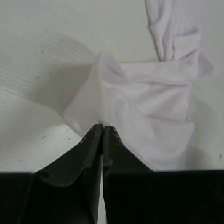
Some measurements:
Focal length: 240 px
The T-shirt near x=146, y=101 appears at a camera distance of 13 inches.
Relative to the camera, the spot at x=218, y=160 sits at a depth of 19 inches.
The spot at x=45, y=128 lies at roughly 10 inches from the camera.
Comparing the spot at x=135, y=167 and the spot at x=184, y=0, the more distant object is the spot at x=184, y=0.
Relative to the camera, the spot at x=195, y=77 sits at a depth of 17 inches.
